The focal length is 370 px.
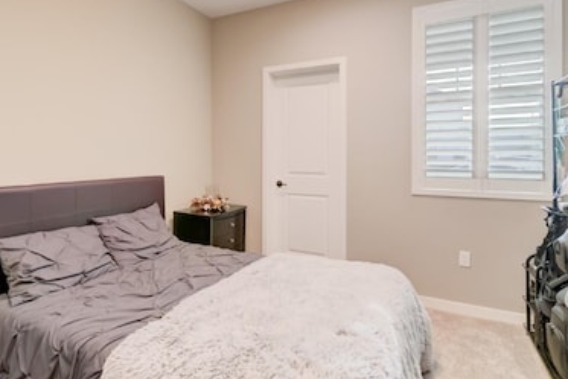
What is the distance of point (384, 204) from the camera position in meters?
3.41

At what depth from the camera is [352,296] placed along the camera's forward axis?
74.5 inches

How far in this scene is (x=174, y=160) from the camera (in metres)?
3.54

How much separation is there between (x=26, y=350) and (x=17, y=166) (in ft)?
3.66

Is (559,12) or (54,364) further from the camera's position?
(559,12)

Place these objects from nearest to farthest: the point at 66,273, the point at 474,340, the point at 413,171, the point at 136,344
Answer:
1. the point at 136,344
2. the point at 66,273
3. the point at 474,340
4. the point at 413,171

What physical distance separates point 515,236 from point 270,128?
7.33 feet

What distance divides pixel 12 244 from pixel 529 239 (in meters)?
3.42

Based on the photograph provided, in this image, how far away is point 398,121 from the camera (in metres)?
3.29

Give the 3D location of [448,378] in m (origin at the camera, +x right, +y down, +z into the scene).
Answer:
(0.89, 1.03, 2.31)

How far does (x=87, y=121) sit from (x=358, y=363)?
2334 millimetres

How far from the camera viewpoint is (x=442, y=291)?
328 cm

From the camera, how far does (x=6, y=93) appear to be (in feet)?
6.64

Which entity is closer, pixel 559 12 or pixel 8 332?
pixel 8 332

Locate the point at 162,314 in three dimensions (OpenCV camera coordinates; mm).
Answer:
(-560, 553, 1689)

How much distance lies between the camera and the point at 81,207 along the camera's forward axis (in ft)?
8.01

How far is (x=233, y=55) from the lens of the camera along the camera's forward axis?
154 inches

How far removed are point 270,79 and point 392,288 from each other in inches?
98.0

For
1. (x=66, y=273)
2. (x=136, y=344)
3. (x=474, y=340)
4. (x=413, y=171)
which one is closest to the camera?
(x=136, y=344)

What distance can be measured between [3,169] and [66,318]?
107 centimetres

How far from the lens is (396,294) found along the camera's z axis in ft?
6.58

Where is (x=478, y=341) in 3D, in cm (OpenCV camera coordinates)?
(126, 98, 274)
